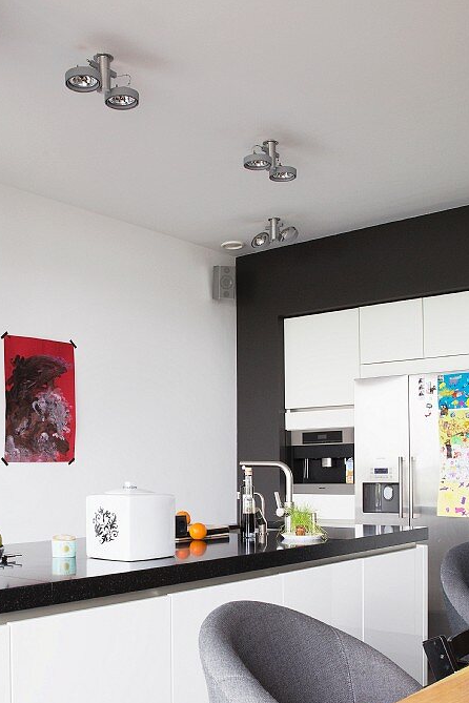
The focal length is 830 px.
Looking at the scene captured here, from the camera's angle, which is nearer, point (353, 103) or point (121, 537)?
point (121, 537)

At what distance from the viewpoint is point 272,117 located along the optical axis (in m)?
3.98

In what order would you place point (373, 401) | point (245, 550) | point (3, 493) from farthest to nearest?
point (373, 401), point (3, 493), point (245, 550)

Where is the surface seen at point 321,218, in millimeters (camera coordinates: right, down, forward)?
(545, -837, 5453)

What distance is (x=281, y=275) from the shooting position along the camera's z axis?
19.9 feet

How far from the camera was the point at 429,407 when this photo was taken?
16.9ft

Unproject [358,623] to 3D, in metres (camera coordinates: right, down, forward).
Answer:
(0.47, 1.04, 3.13)

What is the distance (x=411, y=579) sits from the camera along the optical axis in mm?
3551

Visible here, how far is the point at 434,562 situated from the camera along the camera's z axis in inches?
203

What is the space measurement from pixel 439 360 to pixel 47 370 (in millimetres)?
2383

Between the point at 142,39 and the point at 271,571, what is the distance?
2026 mm

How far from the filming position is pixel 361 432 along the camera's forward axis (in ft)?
17.9

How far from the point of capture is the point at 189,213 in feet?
17.5

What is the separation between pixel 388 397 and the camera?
5377 mm

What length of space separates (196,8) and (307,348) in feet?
10.2

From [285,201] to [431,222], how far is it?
0.97 m

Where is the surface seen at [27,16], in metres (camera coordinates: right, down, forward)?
(-0.73, -1.18, 3.05)

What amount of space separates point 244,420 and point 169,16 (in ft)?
11.5

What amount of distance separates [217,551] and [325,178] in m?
2.66

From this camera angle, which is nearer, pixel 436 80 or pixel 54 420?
pixel 436 80

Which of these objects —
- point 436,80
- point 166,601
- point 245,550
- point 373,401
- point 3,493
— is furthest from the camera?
point 373,401

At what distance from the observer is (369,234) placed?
223 inches

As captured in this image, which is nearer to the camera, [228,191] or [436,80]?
[436,80]
